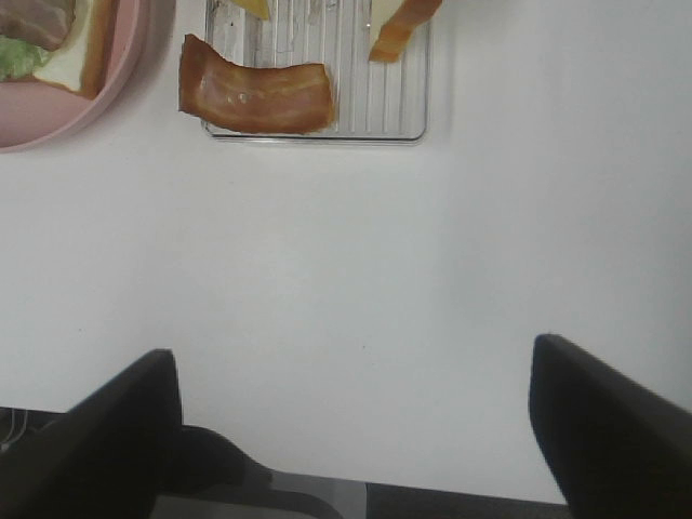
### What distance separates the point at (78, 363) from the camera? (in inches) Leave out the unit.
15.0

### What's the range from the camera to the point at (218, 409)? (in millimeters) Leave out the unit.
369

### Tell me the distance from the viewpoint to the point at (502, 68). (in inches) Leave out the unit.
13.8

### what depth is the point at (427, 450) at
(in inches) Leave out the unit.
13.8

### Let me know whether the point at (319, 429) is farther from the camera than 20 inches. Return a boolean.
false

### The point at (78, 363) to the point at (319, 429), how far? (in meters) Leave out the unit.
0.175

